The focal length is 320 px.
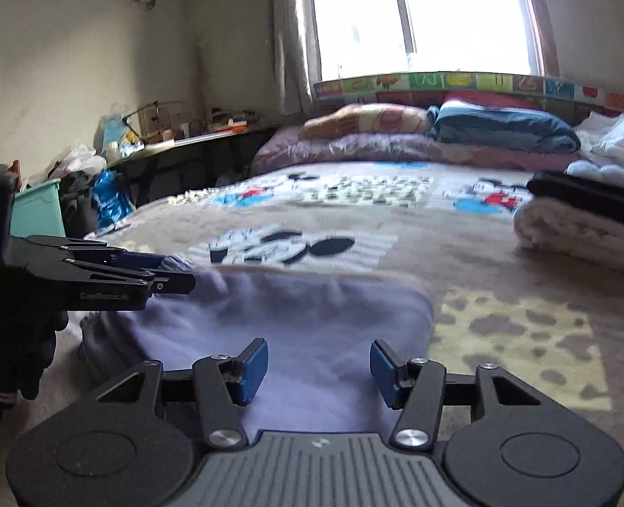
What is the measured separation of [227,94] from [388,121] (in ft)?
4.210

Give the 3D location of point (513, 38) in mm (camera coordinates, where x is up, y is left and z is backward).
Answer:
(1146, -1036, -1126)

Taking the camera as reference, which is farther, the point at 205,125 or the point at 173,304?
the point at 205,125

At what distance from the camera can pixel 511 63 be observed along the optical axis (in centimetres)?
118.9

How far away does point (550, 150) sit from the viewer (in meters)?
0.820

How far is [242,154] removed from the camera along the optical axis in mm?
2017

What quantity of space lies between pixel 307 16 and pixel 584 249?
1.809m

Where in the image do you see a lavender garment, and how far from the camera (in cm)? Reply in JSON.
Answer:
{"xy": [305, 316], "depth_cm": 20.0}

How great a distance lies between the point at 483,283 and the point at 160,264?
0.299 m

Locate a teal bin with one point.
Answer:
(38,213)

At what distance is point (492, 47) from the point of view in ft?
3.939

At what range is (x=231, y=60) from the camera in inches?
71.25

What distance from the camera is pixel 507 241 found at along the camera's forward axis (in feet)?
1.128

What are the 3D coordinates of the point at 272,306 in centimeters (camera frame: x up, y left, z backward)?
(-3.6, 2.7, -21.3)

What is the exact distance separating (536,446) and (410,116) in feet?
4.199

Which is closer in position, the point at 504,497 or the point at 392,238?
the point at 504,497

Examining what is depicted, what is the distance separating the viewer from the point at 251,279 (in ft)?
0.788

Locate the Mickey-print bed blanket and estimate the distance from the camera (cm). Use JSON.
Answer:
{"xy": [408, 256], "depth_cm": 34.1}

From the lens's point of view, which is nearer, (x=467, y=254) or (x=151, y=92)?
(x=467, y=254)

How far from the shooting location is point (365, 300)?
0.202 metres
